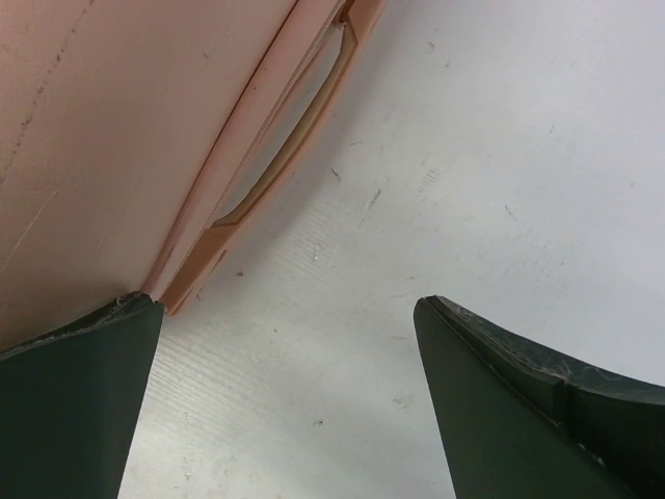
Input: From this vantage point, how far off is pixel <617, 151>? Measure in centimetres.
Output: 30.3 cm
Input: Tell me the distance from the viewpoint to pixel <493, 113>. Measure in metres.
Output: 0.301 m
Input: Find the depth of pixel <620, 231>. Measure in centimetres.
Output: 29.9 cm
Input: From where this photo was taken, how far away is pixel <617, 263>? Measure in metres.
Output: 0.297 m
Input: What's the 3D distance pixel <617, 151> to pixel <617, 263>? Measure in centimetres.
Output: 7.2 cm
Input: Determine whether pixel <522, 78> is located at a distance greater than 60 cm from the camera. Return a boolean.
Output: false
